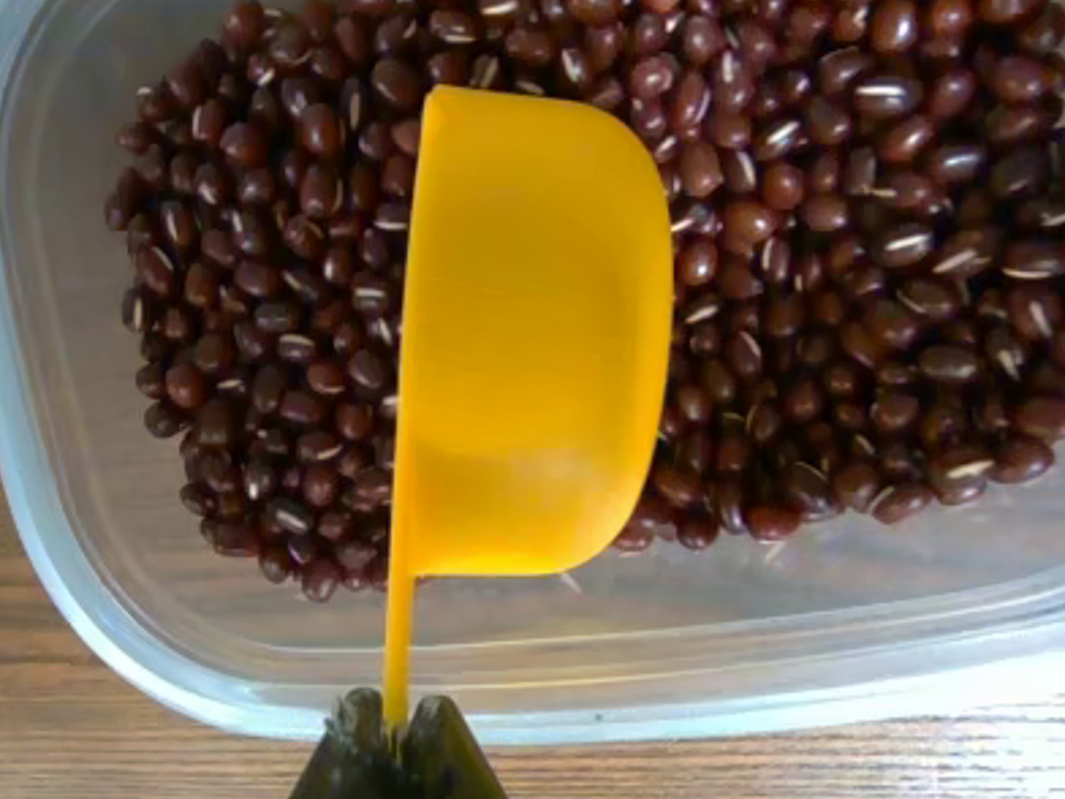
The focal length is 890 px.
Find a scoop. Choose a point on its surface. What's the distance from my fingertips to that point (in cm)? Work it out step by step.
Where the fingertips would meet: at (408, 738), depth ≈ 9.5 cm
Scoop: at (536, 330), depth ≈ 10.2 cm
Ahead = object depth - fingertip depth = 10.2 - 9.5 = 0.7 cm
Right of the fingertips ≈ 1.5 cm
Down from the fingertips ≈ -4.5 cm
Total distance = sqrt(ahead^2 + right^2 + down^2) = sqrt(0.7^2 + 1.5^2 + (-4.5)^2) = 4.8 cm
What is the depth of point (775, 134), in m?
0.123
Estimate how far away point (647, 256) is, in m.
0.107
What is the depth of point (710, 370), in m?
0.130
